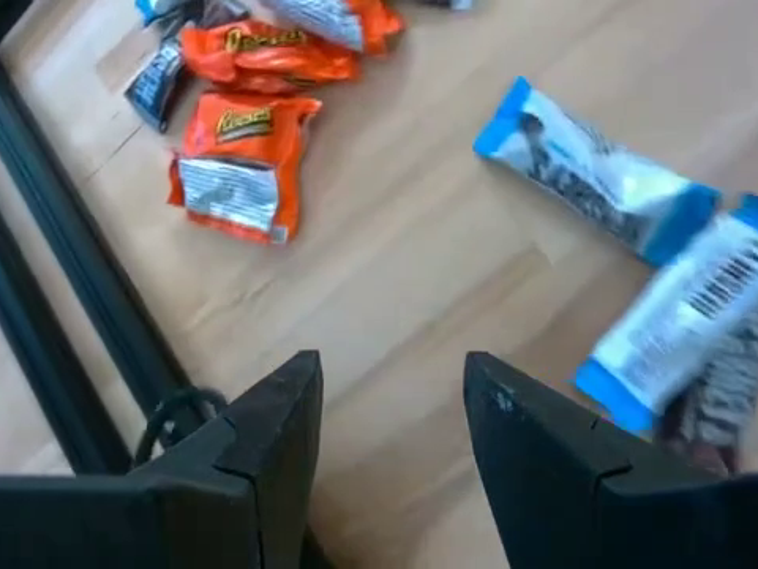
1. Which side of the orange wrappers at (243, 155) is the midpoint between the black frame rail at (30, 320) and the orange wrappers at (243, 155), left or right?
Options: left | right
left
2. In a mirror-image copy of the picture, is the orange wrappers at (243, 155) farther right than the black frame rail at (30, 320)?
Options: yes | no
no
